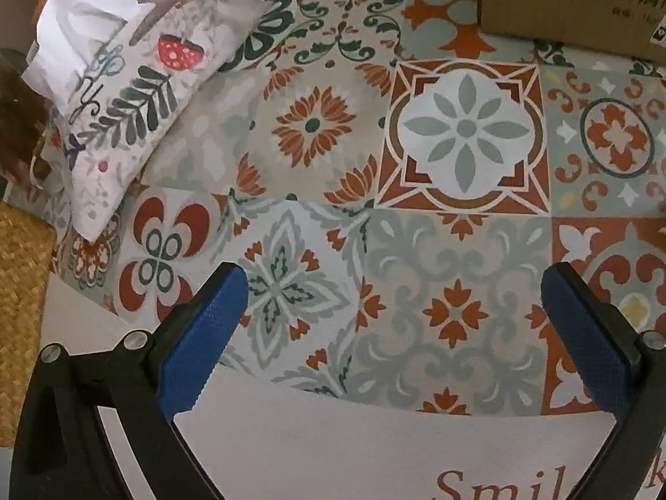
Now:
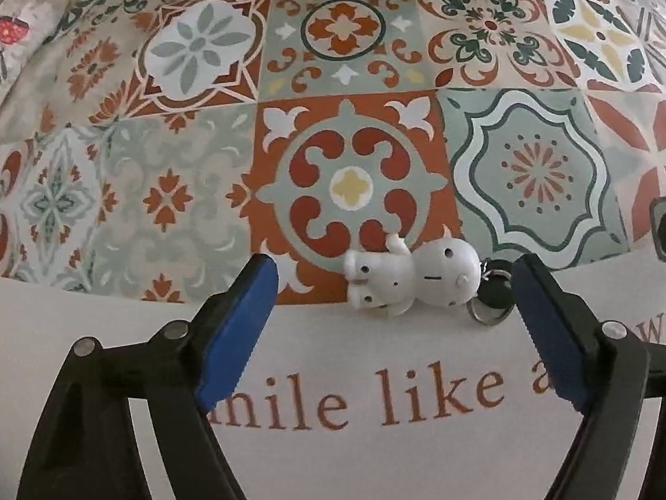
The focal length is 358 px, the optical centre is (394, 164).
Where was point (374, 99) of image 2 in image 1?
[651, 224]
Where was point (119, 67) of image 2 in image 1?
[360, 136]
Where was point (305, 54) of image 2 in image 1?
[590, 165]
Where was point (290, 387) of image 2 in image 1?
[555, 478]
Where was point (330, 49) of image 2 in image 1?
[611, 162]
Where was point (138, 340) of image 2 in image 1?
[405, 446]
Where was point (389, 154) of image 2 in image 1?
[662, 281]
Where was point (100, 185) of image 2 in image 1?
[356, 284]
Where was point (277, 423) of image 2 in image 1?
out of view
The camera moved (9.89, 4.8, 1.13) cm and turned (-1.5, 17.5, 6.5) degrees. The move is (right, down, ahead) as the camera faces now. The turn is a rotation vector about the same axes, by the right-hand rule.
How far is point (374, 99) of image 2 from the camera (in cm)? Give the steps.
Match in image 1: (651, 224)
Lens distortion: too large to triangulate
Estimated depth ≈ 17.9 cm
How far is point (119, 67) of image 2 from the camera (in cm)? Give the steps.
Match in image 1: (360, 136)
Lens distortion: too large to triangulate
Estimated depth ≈ 17.8 cm
